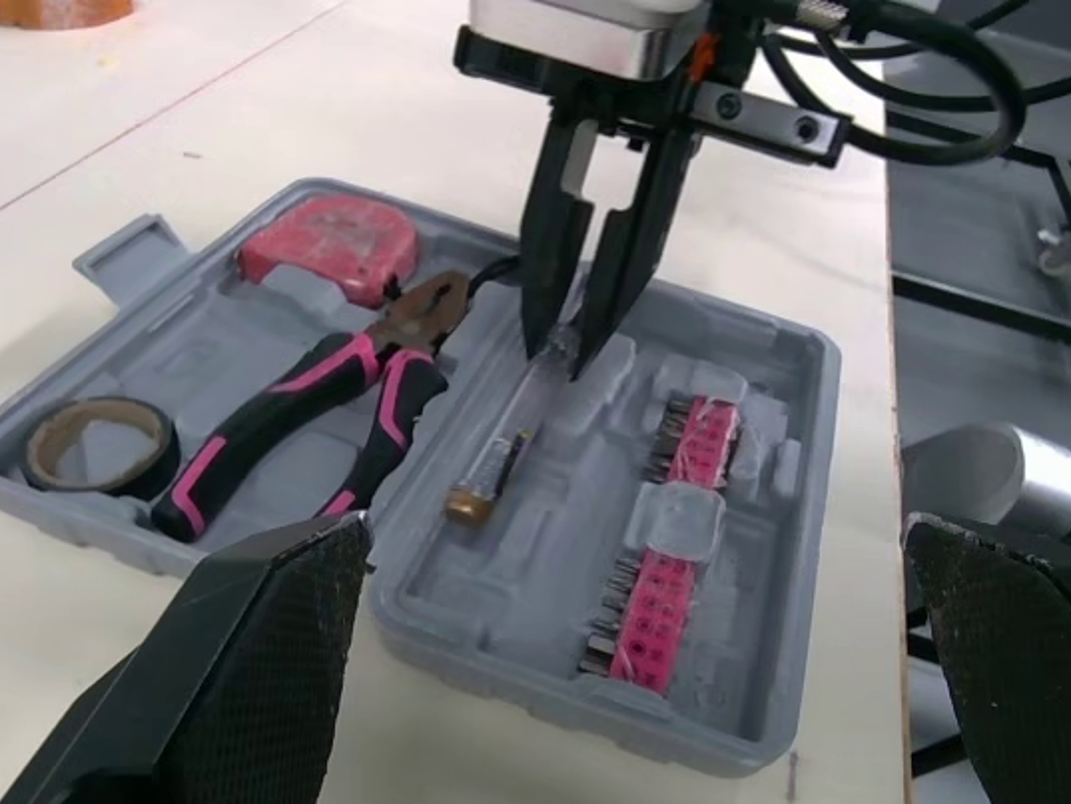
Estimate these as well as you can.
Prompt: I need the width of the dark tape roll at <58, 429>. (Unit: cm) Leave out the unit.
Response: 4.2

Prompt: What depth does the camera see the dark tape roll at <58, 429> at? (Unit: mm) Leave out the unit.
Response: 237

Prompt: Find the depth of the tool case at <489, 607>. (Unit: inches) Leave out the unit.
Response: 8.7

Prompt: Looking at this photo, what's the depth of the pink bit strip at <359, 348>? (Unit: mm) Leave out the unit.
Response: 278

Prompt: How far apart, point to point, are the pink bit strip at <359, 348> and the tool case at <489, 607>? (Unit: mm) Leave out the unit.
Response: 113

